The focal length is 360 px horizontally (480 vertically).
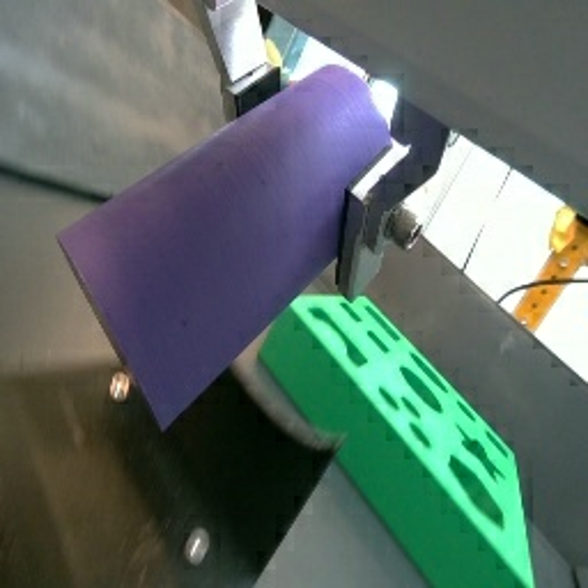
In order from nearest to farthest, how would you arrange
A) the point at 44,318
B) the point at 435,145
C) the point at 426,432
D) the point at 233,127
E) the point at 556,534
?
1. the point at 435,145
2. the point at 233,127
3. the point at 44,318
4. the point at 426,432
5. the point at 556,534

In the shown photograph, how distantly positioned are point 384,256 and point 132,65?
15.99 inches

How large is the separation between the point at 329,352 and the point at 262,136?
199 millimetres

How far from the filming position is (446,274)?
53.9 cm

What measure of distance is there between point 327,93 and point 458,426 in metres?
0.325

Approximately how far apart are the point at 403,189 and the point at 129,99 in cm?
36.0

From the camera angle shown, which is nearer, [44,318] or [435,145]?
[435,145]

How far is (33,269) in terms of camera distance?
0.228m

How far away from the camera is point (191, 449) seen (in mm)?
191

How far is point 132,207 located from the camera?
96 millimetres

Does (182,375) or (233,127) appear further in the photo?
(233,127)

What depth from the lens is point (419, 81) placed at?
65mm

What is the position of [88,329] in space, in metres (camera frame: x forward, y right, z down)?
(0.222, -0.124, 0.017)

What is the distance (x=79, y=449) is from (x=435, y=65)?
6.88 inches

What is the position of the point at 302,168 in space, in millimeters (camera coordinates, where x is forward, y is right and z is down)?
(111, 5, -29)

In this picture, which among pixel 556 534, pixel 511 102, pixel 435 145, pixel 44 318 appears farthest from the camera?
pixel 556 534

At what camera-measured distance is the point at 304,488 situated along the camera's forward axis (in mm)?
158

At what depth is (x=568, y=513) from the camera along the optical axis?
0.436 metres

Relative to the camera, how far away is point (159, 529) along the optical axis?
0.157 m

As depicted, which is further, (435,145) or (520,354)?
(520,354)

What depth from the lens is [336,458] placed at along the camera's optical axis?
28.8cm

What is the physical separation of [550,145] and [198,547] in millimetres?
162

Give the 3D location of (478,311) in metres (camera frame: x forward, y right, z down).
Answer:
(0.515, 0.277, 0.019)
